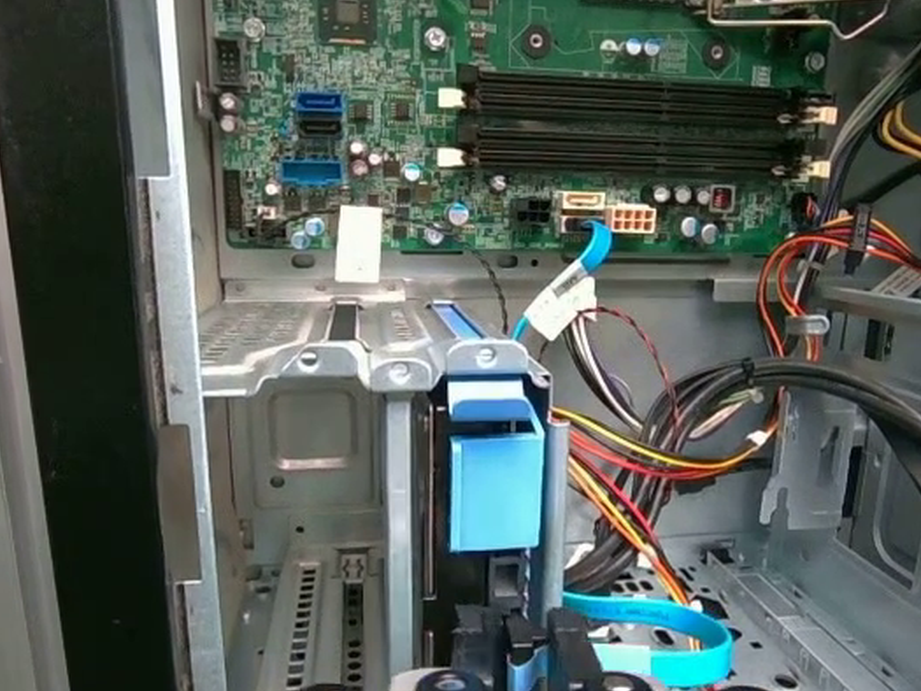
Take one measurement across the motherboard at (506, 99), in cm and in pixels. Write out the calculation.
Physical span ≈ 23.7 cm
Edges: (214, 99), (827, 99)
Span in the image = 827 − 214 = 613 px
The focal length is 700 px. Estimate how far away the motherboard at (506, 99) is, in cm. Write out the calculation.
Distance = focal length × physical span ÷ span in the image = 700 × 23.7 ÷ 613 = 27.1 cm
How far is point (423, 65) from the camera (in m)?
0.26
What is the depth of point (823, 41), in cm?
28.2
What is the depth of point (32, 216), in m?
0.11
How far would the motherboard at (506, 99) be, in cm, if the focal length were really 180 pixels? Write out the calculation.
Distance = focal length × physical span ÷ span in the image = 180 × 23.7 ÷ 613 = 7.0 cm
